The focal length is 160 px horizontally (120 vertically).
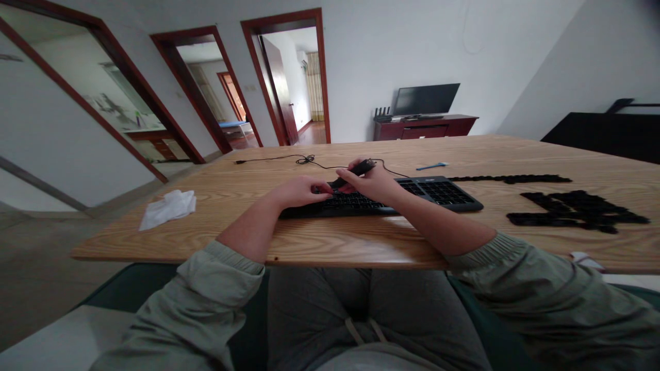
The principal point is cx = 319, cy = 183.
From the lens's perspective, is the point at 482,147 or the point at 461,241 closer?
the point at 461,241

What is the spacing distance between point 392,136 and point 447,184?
2.161 metres

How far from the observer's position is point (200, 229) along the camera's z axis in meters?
0.337

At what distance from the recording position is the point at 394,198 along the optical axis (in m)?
0.246

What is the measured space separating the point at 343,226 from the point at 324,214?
55mm

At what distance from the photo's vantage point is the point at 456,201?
0.336m

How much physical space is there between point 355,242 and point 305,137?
4.764 m

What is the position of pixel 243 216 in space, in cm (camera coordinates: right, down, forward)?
(-12.6, 7.3, 26.4)

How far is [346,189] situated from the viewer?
12.71 inches

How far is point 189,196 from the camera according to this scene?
448 mm

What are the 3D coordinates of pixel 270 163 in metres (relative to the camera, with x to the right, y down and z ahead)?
(-0.200, -0.107, 0.644)

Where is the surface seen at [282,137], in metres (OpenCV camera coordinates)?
(-0.643, -1.069, 2.789)

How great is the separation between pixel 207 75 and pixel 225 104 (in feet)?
3.149

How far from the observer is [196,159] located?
2557mm

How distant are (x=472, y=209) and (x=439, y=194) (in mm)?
64

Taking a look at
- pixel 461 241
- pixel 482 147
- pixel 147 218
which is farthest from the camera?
pixel 482 147

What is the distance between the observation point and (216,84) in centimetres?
492.1

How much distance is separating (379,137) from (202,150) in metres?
2.819

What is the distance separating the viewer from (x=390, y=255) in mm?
252

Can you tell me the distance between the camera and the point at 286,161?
0.646 metres

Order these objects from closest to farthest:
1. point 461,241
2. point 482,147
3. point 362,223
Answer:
point 461,241, point 362,223, point 482,147

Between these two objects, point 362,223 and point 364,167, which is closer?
point 364,167

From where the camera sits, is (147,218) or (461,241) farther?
(147,218)
